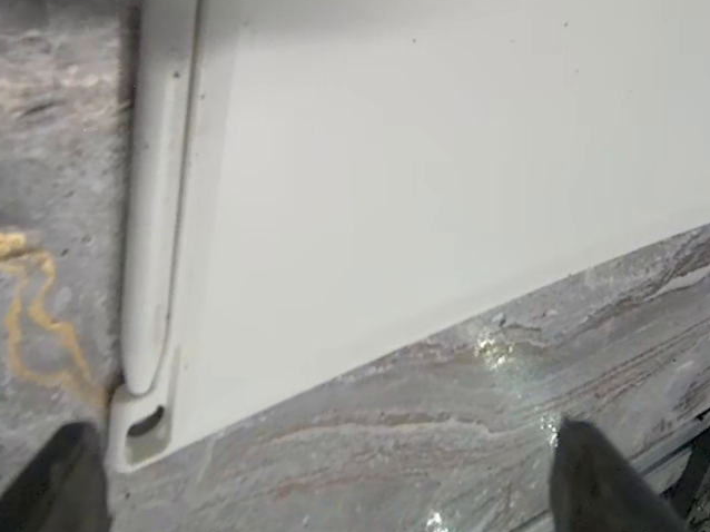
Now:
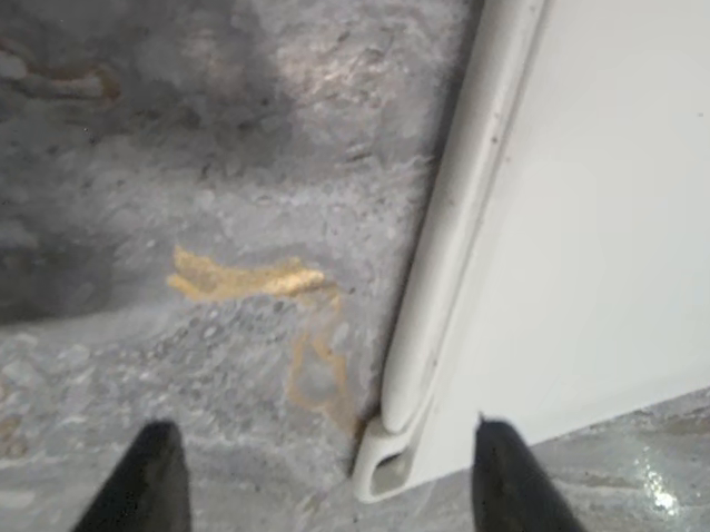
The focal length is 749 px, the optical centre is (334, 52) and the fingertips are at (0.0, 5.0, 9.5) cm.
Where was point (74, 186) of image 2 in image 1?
out of view
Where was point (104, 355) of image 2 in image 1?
out of view
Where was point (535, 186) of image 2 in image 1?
[245, 125]
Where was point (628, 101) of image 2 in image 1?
[329, 31]
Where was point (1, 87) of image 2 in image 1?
out of view
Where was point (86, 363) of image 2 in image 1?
out of view
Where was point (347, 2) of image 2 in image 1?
out of view
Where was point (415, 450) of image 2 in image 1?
[172, 410]
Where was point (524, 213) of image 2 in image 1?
[239, 154]
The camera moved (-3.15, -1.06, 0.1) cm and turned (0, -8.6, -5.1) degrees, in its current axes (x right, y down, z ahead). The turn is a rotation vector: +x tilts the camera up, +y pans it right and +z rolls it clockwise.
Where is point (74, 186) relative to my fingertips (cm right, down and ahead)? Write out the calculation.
Match in image 1: out of view, so can't triangulate
Depth ≈ 10.1 cm
Right of the camera = (x - centre x) × depth / focal length = (74 - 334) × 10.1 / 749 = -3.5 cm
Down from the camera = (y - centre y) × depth / focal length = (186 - 52) × 10.1 / 749 = 1.8 cm
From the fingertips = (right, down, depth) - fingertips = (-3.5, 1.8, 10.1) - (0.0, 5.0, 9.5) = (-3.5, -3.2, 0.6) cm
Between the fingers? no
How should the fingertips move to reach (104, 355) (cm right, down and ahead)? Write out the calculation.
Match in image 1: out of view, so can't triangulate
Depth ≈ 11.4 cm
Right of the camera ≈ -3.5 cm
Down from the camera ≈ 4.3 cm
From the fingertips = (right, down, depth) - fingertips = (-3.5, 4.3, 11.4) - (0.0, 5.0, 9.5) = (-3.5, -0.7, 1.9) cm
Between the fingers? no
